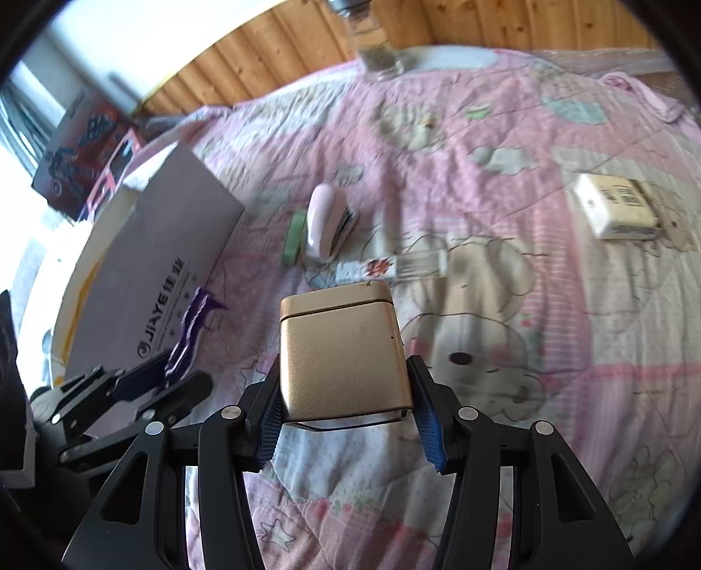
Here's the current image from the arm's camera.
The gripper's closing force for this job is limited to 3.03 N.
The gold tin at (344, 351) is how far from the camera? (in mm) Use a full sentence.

The camera is separated from the gold tin at (344, 351) by 96 mm.

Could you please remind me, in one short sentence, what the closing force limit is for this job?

The closing force limit is 3.03 N.

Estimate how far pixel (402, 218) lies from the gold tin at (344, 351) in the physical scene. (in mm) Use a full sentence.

The gold tin at (344, 351) and pixel (402, 218) sit about 146 mm from each other.

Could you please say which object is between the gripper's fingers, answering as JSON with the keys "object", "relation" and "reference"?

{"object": "gold-coloured box", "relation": "between", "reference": "the gripper's black fingers"}

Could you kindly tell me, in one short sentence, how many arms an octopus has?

An octopus has eight arms.

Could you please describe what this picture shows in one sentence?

A black two-fingered gripper is around a gold-coloured box above a pink patterned bedspread, with a white box, a stapler-like object, a small clear tube and a few other items around it.

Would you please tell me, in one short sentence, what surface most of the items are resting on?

They are resting on a pink bedspread with a cartoon pattern.

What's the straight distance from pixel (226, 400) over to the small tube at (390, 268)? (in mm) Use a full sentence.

From pixel (226, 400) to the small tube at (390, 268) it is 170 mm.

